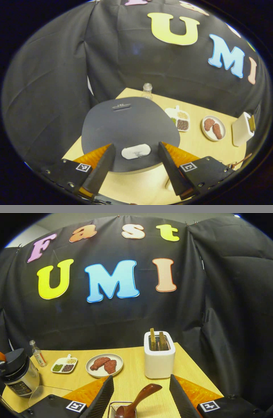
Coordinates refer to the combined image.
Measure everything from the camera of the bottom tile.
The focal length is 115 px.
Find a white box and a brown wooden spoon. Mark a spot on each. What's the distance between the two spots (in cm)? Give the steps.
White box: at (159, 359), depth: about 42.0 cm
Brown wooden spoon: at (138, 400), depth: about 22.3 cm
Gap across the image: about 9.7 cm
Depth gap = 42.0 - 22.3 = 19.7 cm
Distance = sqrt(gap across the image^2 + depth gap^2) = sqrt(9.7^2 + 19.7^2) = 22.0 cm
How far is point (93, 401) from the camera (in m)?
0.074
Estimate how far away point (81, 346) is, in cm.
77.7
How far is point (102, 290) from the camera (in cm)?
69.7
